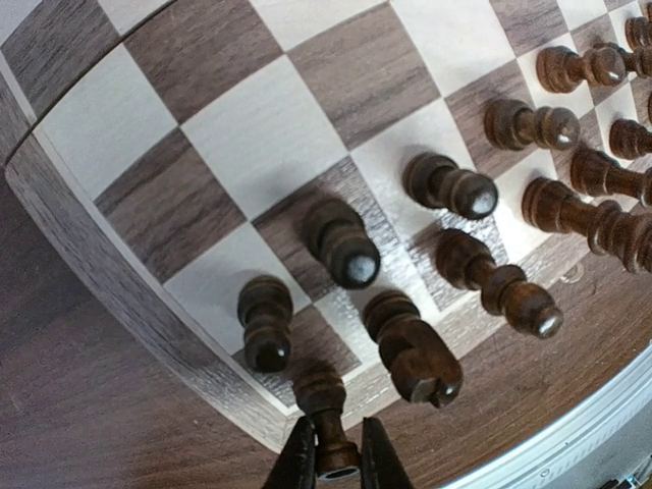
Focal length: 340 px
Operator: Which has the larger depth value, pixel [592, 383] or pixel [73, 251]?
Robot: pixel [592, 383]
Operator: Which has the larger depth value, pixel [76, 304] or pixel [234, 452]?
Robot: pixel [234, 452]
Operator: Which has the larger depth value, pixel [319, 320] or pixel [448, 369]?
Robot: pixel [319, 320]
